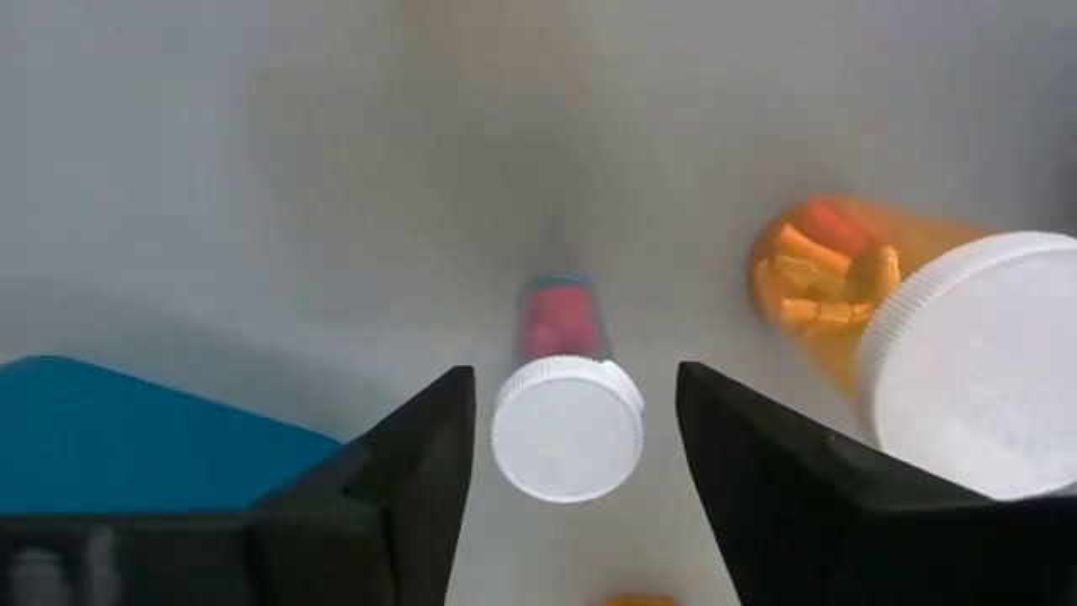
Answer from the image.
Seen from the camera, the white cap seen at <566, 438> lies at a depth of 3.9 inches.
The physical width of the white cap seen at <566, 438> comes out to 1.1 inches.
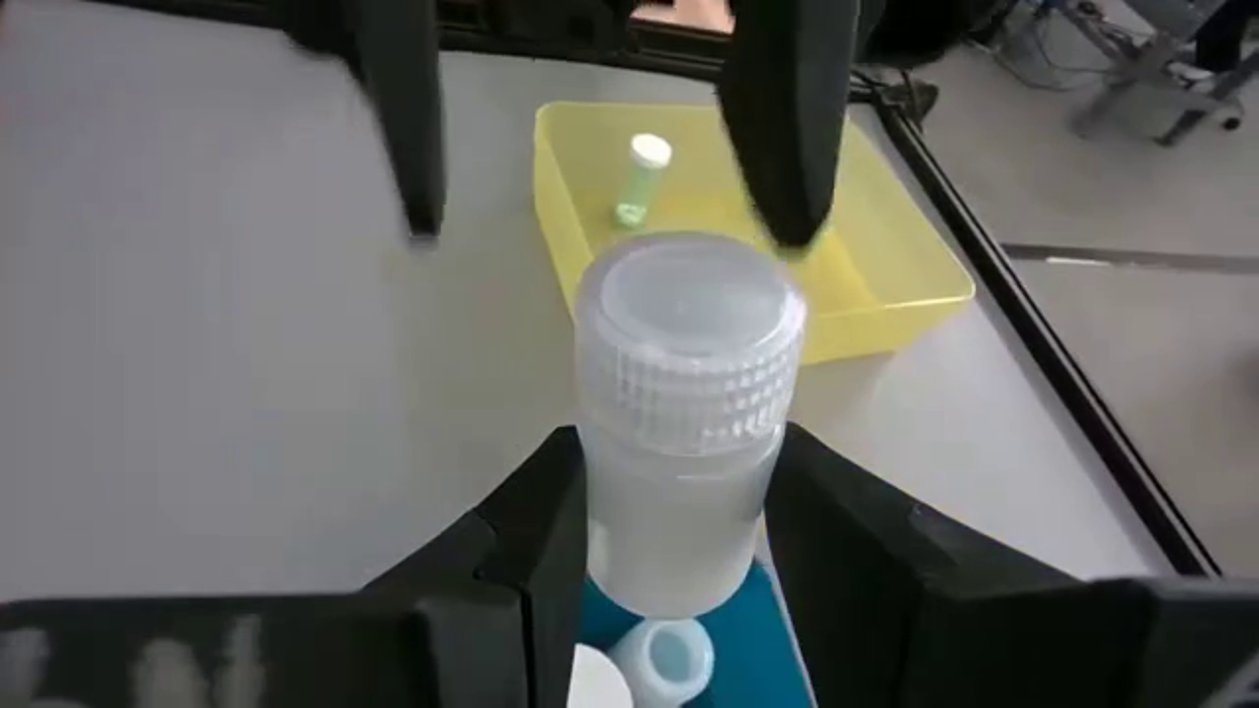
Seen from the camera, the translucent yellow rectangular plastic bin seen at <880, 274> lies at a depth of 18.0 inches.
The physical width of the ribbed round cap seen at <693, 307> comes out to 1.2 inches.
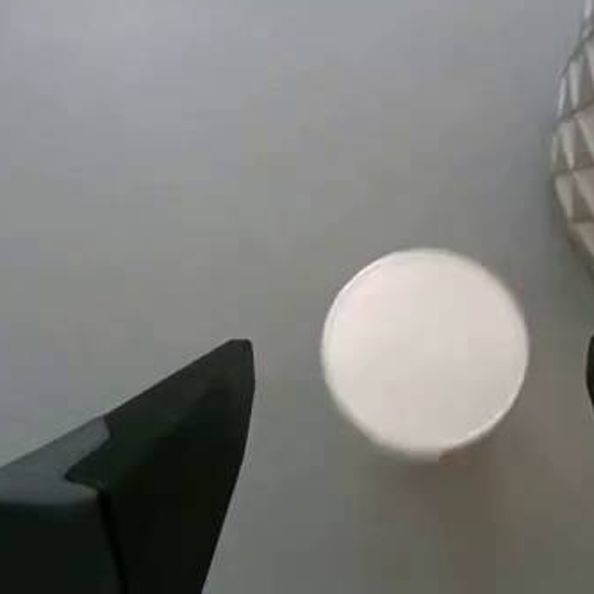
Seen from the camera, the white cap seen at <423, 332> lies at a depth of 5.3 inches.
